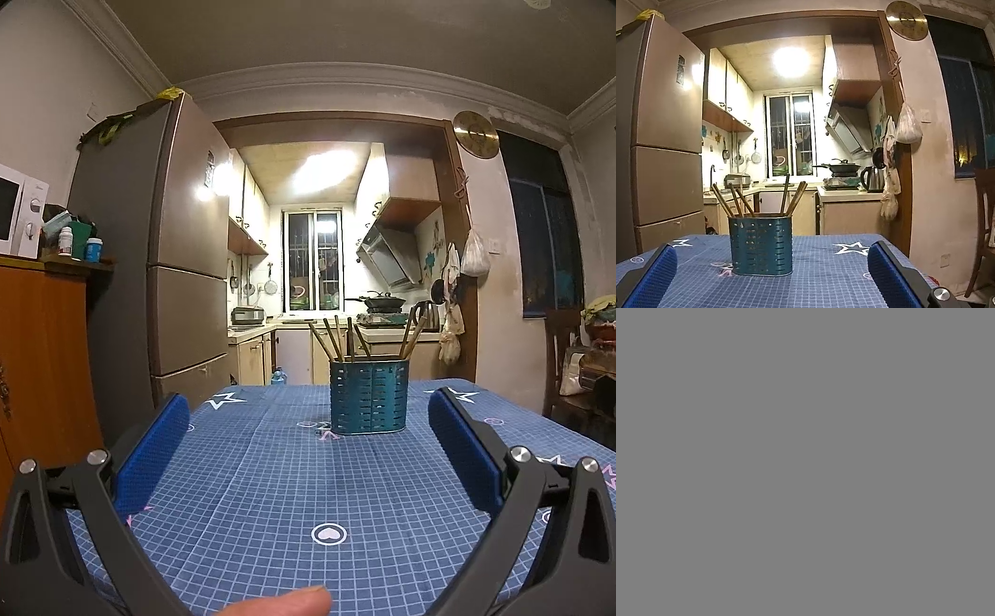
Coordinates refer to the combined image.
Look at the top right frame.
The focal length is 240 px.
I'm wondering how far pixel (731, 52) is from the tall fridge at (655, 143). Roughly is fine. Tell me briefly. Somewhere around 6 ft.
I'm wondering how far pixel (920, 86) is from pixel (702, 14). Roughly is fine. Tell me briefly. Somewhere around 6 ft.
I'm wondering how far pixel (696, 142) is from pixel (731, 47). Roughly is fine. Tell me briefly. Somewhere around 5 ft.
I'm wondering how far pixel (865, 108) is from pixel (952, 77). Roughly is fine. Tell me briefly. Somewhere around 3 ft.
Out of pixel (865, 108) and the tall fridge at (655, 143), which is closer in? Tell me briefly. I'd say the tall fridge at (655, 143).
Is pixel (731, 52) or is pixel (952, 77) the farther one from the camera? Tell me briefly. Probably pixel (731, 52).
